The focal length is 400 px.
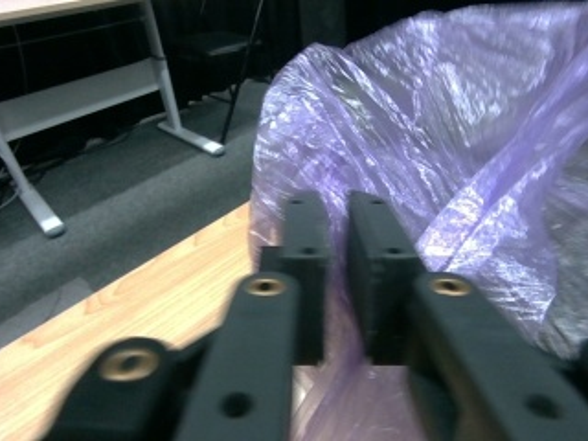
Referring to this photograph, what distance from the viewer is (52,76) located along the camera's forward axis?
5.581ft

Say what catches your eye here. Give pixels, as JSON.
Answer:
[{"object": "film", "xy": [463, 184]}]

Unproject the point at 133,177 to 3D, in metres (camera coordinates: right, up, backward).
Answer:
(-0.714, 0.192, -1.781)

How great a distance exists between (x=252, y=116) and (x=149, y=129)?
0.556 meters

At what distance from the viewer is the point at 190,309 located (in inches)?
14.20

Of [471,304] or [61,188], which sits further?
[61,188]

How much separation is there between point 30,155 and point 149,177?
21.30 inches

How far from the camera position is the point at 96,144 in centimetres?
200.0

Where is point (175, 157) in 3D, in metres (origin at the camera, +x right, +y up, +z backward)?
(-0.563, 0.301, -1.905)

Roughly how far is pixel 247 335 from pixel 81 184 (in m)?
1.919

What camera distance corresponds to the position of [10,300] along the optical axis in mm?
1242

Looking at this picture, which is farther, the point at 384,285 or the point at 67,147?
the point at 67,147

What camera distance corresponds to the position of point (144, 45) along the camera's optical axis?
192.3 cm

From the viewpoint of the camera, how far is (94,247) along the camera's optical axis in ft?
4.675

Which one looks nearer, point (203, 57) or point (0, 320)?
point (0, 320)

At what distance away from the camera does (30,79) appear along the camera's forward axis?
64.85 inches

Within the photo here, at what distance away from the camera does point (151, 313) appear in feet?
1.178

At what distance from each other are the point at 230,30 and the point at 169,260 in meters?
2.003
